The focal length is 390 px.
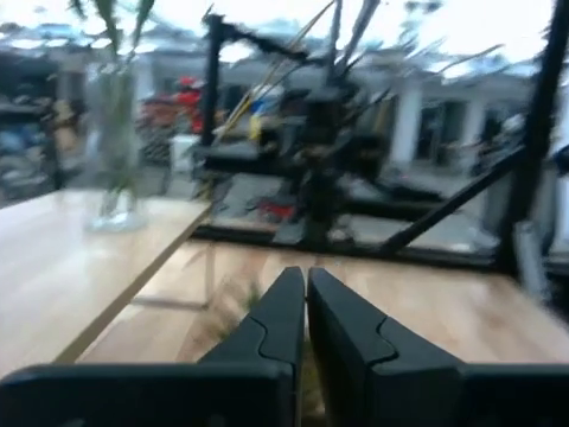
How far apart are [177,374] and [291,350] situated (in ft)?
0.10

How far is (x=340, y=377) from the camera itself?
0.241 feet

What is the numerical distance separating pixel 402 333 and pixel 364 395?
0.01 metres

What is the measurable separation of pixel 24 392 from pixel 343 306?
2.31 inches

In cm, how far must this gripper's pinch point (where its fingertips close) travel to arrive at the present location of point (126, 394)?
7.8

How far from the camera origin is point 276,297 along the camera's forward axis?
84 mm

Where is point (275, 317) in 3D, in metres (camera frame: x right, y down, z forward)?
(-0.002, 0.020, 0.074)

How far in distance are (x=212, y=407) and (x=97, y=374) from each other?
1.1 centimetres

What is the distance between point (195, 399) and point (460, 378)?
2.5cm

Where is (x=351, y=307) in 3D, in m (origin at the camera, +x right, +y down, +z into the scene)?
(0.014, 0.019, 0.079)

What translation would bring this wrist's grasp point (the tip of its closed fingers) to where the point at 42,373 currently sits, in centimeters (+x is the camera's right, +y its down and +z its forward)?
(-2.8, -0.6, -7.6)

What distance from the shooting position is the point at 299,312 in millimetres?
76

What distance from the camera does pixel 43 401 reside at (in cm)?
3.4

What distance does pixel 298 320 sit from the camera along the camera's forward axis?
0.07 metres

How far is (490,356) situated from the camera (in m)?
0.43

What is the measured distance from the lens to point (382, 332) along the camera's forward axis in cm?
6.8

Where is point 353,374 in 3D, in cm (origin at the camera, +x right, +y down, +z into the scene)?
(1.2, 2.8, 6.6)

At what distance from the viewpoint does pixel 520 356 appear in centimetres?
43.0

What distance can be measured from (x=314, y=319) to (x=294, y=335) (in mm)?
25

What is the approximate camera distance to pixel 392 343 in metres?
0.07
